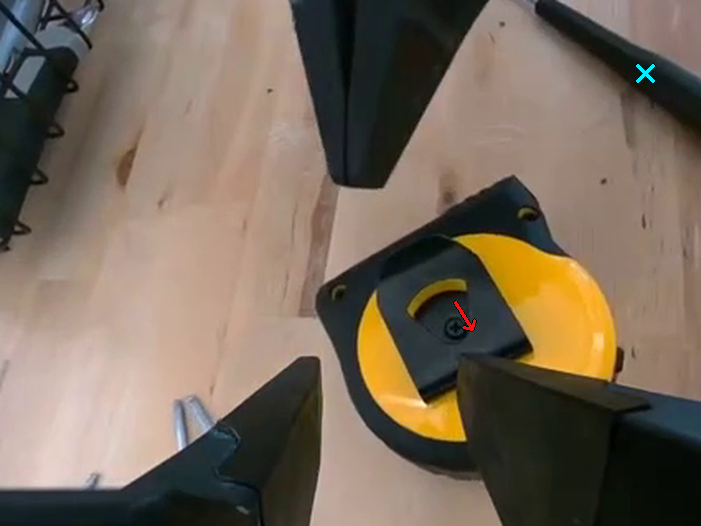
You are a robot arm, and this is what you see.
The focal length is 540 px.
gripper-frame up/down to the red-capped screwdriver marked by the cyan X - up 65 mm
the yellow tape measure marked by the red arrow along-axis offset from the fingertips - 34 mm
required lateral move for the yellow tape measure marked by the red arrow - right
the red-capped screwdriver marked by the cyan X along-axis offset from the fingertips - 123 mm
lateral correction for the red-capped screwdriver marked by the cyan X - right
